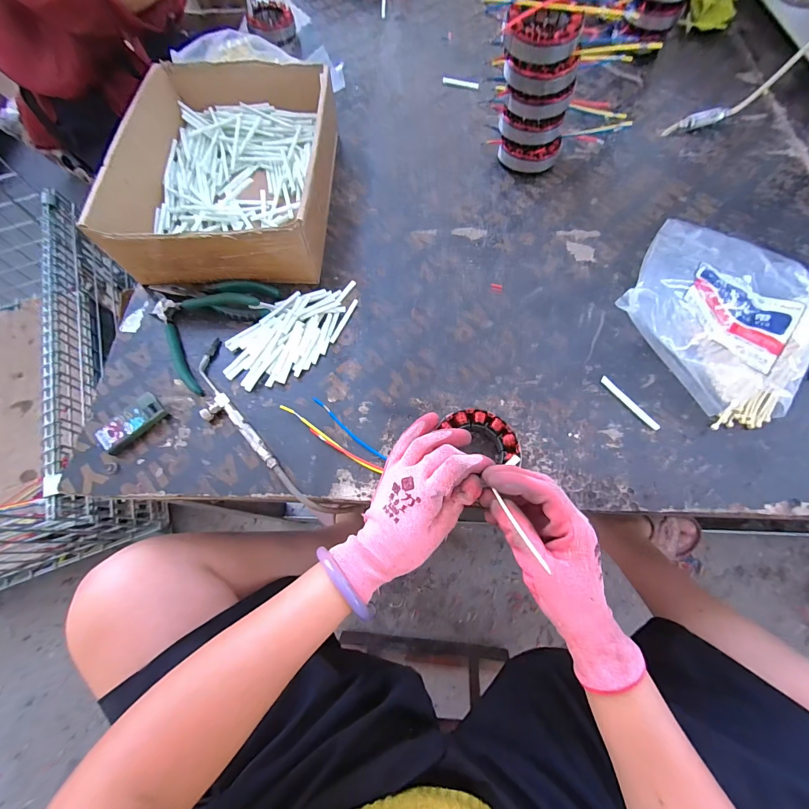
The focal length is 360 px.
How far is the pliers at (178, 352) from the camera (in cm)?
41.7
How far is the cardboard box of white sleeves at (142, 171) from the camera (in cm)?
47.8
